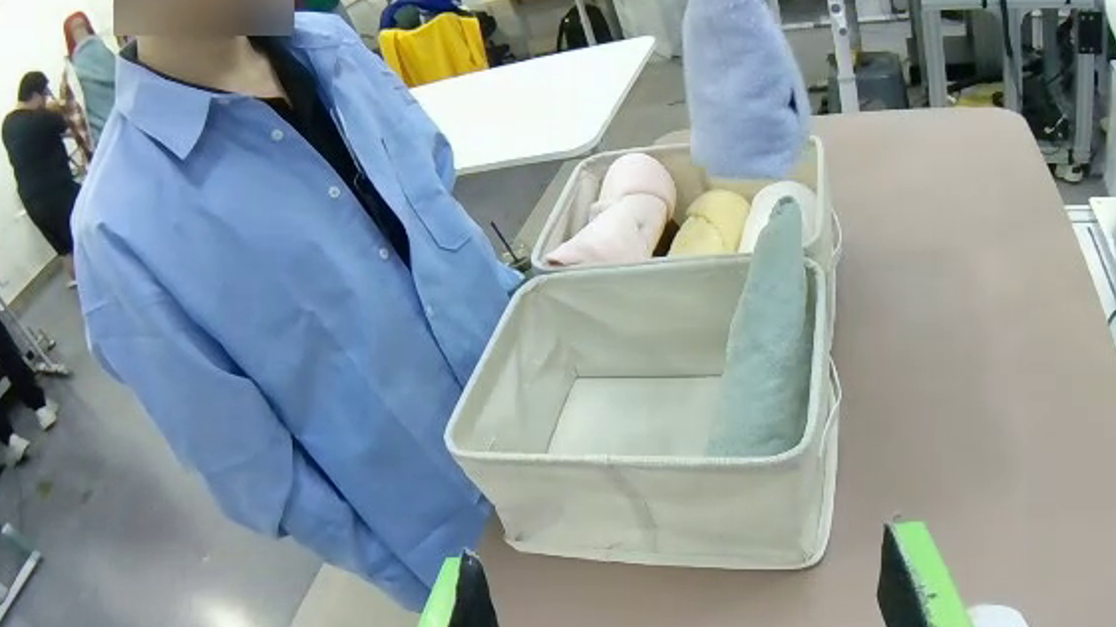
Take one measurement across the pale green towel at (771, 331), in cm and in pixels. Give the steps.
Physical size ≈ 6.0 cm
Endpoints: (733, 324), (809, 338)
Apparent size = √((809 − 733)² + (338 − 324)²) = 77 px
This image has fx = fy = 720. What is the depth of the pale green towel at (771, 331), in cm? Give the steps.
Distance = focal length × physical size / apparent size = 720 × 6.0 / 77 = 56.1 cm
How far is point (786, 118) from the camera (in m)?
0.450
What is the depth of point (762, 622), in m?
0.510
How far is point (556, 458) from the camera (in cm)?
49.9
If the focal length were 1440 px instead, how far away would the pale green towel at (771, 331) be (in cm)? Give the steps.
Distance = focal length × physical size / apparent size = 1440 × 6.0 / 77 = 112.2 cm
